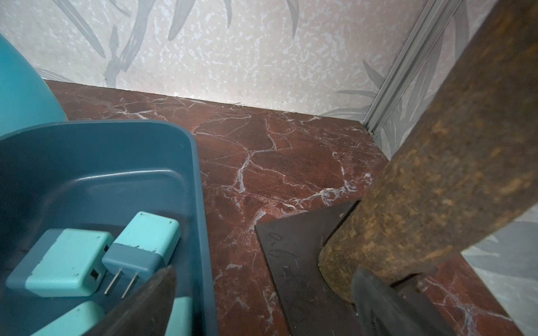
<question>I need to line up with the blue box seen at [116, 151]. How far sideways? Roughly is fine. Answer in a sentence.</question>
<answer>The left-right offset of the blue box seen at [116, 151] with respect to the end effector is 0.17 m to the left.</answer>
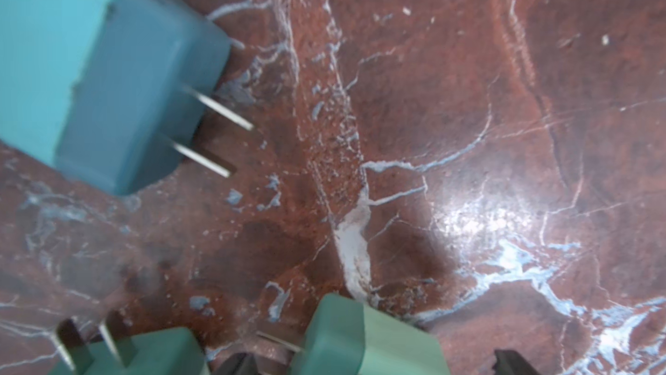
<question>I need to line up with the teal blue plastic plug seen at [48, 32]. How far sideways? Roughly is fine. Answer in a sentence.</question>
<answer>The left-right offset of the teal blue plastic plug seen at [48, 32] with respect to the end effector is 0.06 m to the left.</answer>
